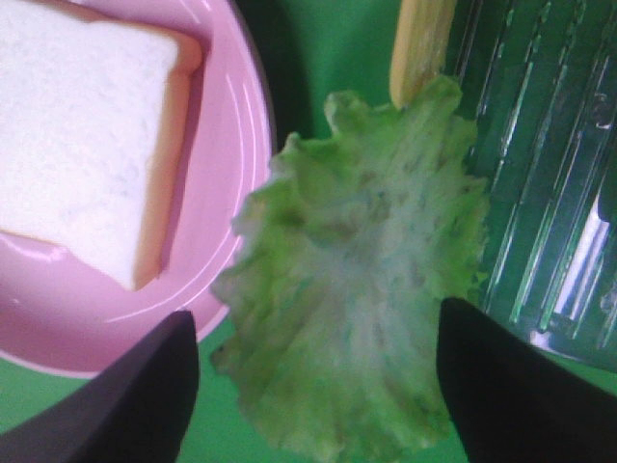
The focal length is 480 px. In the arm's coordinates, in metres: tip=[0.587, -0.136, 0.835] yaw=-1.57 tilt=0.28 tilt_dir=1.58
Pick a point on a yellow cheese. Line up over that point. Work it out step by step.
Yellow cheese: pixel (419, 43)
Going straight down, the gripper lands at: (323, 307)
Error right in the picture ≈ 0.019 m
Error up in the picture ≈ 0.069 m
Picture right, in the arm's axes = (cos(yaw), sin(yaw)) = (cos(-1.57), sin(-1.57)) = (0.001, -1.000)
Picture up, in the arm's axes = (-sin(yaw), cos(yaw)) = (1.000, 0.001)
Move = error right × picture right + error up × picture up = 0.019 × (0.001, -1.000) + 0.069 × (1.000, 0.001) = (0.069, -0.019) m
Goal = tip + move = (0.587, -0.136) + (0.069, -0.019) = (0.656, -0.155) m
Distance to move = √(0.069² + (-0.019)²) = 0.072 m
Lined up before the move (within 0.02 m)? 0.072 ≥ 0.02, so no
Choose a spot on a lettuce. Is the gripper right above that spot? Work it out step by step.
Lettuce: pixel (357, 288)
Going straight down, the gripper lands at: (323, 307)
Error right in the picture ≈ 0.008 m
Error up in the picture ≈ 0.001 m
Picture right, in the arm's axes = (cos(yaw), sin(yaw)) = (cos(-1.57), sin(-1.57)) = (0.001, -1.000)
Picture up, in the arm's axes = (-sin(yaw), cos(yaw)) = (1.000, 0.001)
Move = error right × picture right + error up × picture up = 0.008 × (0.001, -1.000) + 0.001 × (1.000, 0.001) = (0.001, -0.008) m
Goal = tip + move = (0.587, -0.136) + (0.001, -0.008) = (0.588, -0.144) m
Distance to move = √(0.001² + (-0.008)²) = 0.008 m
Lined up (within 0.02 m)? 0.008 < 0.02, so yes
